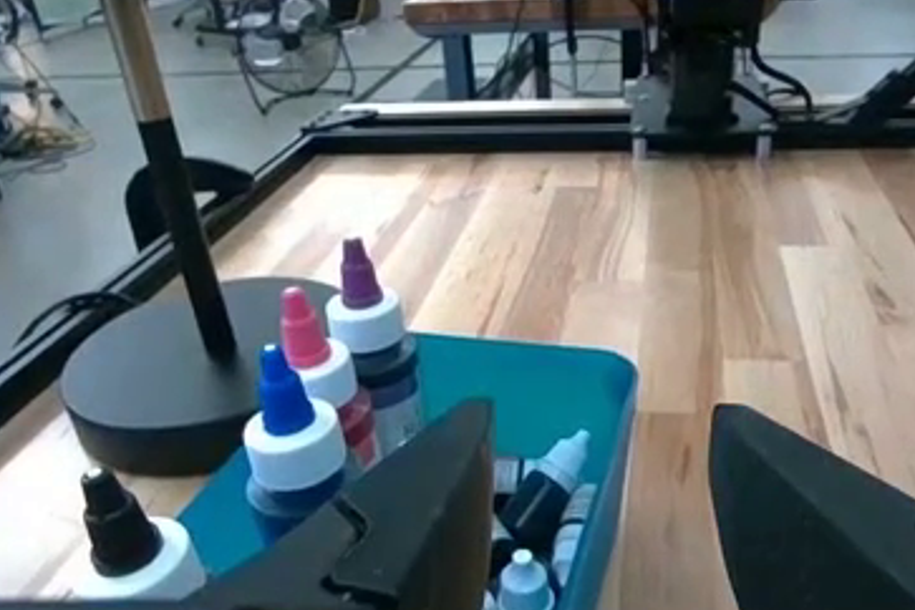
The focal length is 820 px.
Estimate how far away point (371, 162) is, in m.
0.764
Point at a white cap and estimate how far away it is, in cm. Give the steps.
Location: (293, 460)
Edge pixels: (248, 460), (340, 435)
Size in pixels = sqrt((340 - 248)**2 + (460 - 435)**2) = 95 px
Real size ~ 2.6 cm
Distance from the camera = focal length * real size / size in pixels = 820 * 2.6 / 95 = 22.4 cm
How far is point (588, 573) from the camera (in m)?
0.257
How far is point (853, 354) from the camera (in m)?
0.428
